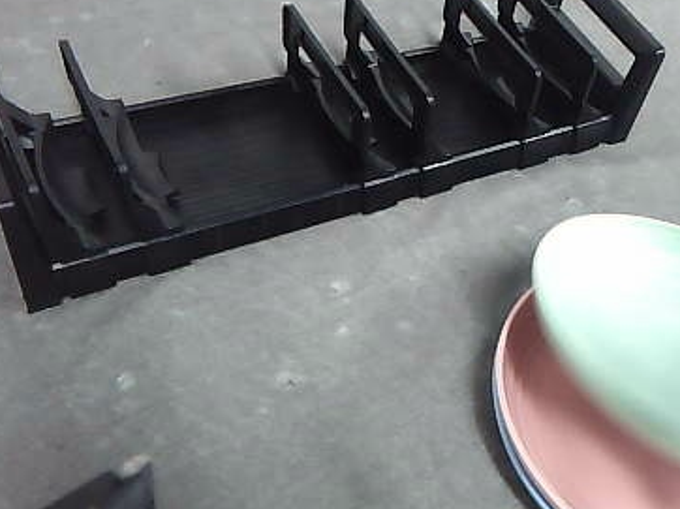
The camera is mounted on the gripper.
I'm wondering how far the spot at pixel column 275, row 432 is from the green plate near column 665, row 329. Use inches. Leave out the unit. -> 8.1
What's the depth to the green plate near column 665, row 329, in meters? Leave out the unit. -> 0.426
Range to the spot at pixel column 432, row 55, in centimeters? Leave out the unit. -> 62.8
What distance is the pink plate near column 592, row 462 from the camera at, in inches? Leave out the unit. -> 16.7
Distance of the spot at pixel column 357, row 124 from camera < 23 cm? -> no
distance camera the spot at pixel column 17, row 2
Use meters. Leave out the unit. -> 0.619
